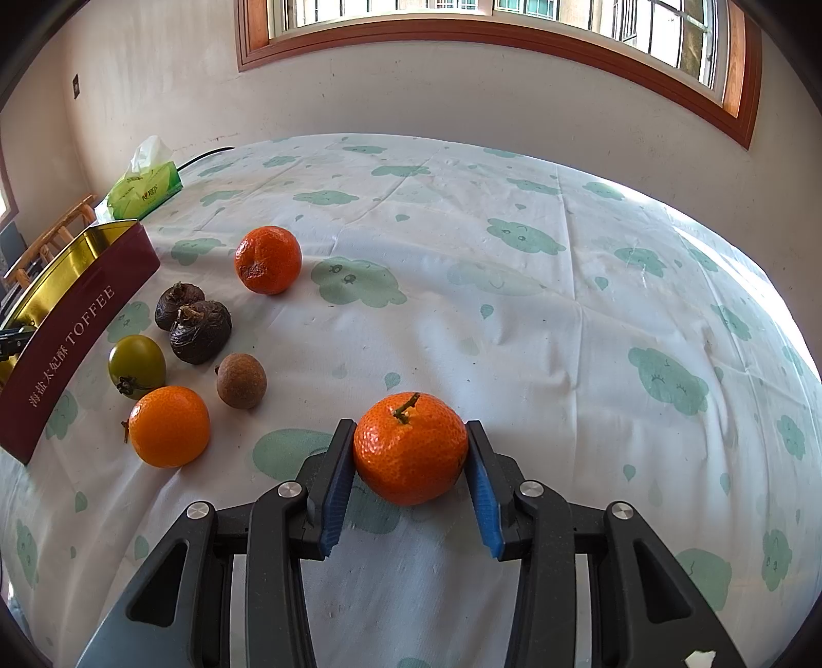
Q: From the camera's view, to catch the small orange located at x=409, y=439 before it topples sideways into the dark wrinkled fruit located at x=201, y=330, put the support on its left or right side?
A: left
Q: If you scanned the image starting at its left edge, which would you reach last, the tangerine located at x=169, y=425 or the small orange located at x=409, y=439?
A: the small orange
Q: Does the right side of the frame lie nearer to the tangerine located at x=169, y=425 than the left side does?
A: no
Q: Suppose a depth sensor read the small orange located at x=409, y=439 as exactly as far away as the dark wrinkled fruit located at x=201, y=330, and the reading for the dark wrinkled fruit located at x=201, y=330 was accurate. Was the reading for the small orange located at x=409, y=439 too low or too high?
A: too high
